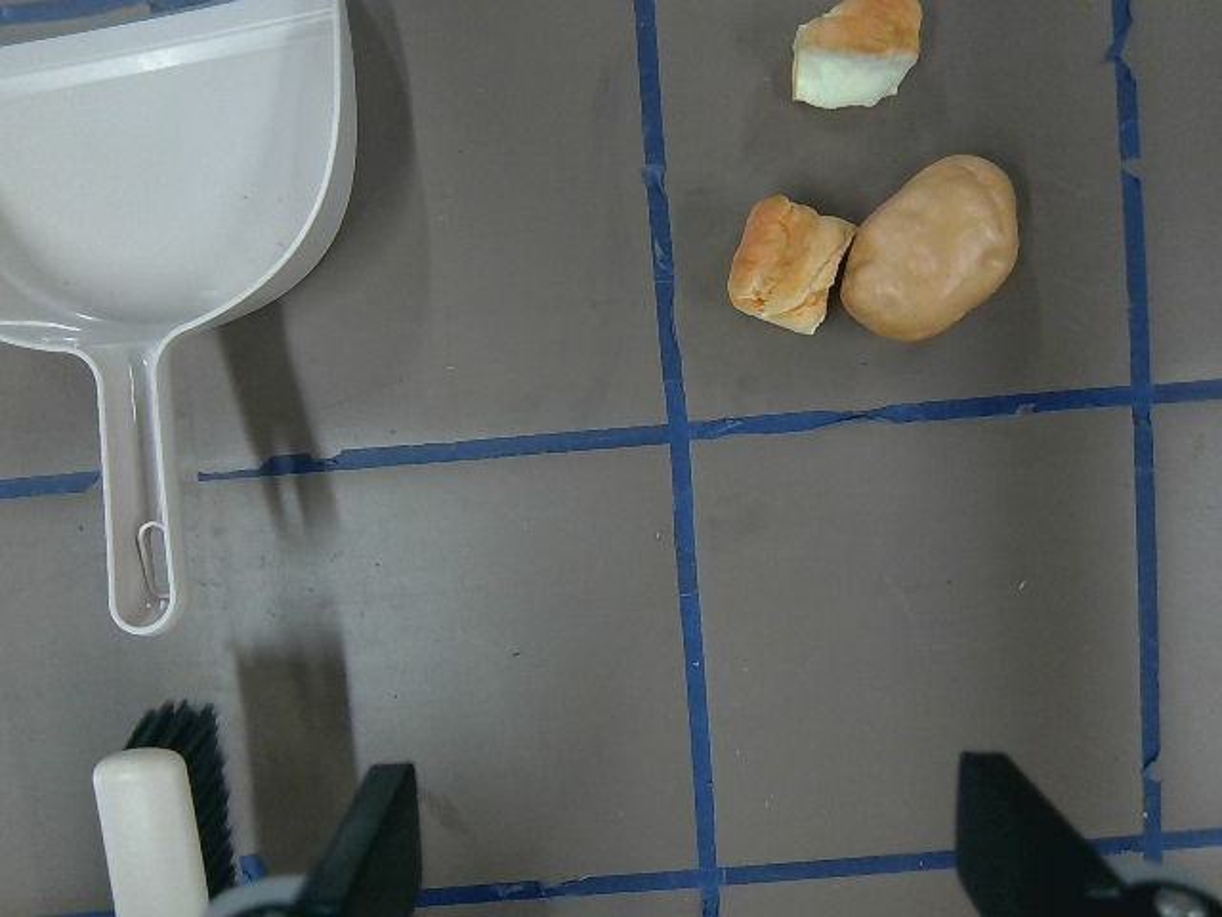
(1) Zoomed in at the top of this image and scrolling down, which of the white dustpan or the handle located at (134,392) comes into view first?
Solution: the white dustpan
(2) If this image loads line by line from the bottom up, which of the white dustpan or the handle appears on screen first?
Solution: the handle
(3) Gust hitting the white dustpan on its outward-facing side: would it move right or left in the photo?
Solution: right
